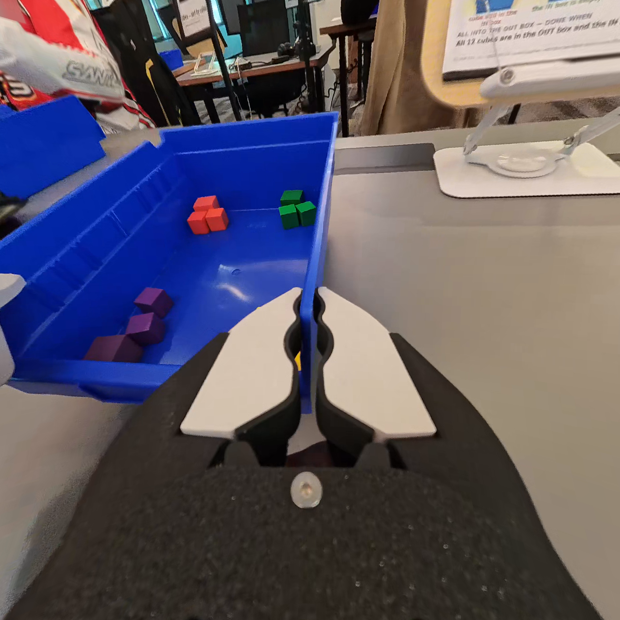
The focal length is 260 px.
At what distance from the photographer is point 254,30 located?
227.8 cm

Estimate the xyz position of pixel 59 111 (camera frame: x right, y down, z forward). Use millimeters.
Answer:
(-451, -357, 468)

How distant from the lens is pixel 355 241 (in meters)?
0.333

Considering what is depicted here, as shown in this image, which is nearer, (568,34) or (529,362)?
(529,362)

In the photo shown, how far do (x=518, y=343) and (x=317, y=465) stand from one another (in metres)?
0.189

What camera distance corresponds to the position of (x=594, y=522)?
0.471 ft

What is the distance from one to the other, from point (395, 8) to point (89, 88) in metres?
1.224

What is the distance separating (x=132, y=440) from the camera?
0.199 feet

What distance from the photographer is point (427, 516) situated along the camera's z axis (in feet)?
0.151

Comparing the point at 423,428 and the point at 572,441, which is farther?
the point at 572,441

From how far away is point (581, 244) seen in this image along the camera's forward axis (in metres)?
0.278

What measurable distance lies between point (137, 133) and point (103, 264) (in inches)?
24.55

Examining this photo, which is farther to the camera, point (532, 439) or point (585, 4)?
point (585, 4)

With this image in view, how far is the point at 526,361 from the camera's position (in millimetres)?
206

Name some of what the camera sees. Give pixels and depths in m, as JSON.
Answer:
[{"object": "gray table", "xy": [470, 285], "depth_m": 0.263}, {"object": "purple cubes", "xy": [137, 327], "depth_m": 0.217}]

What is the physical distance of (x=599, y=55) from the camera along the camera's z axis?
0.236 metres

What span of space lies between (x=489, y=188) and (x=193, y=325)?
420 millimetres

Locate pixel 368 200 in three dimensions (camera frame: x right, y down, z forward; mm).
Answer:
(89, -165, 392)
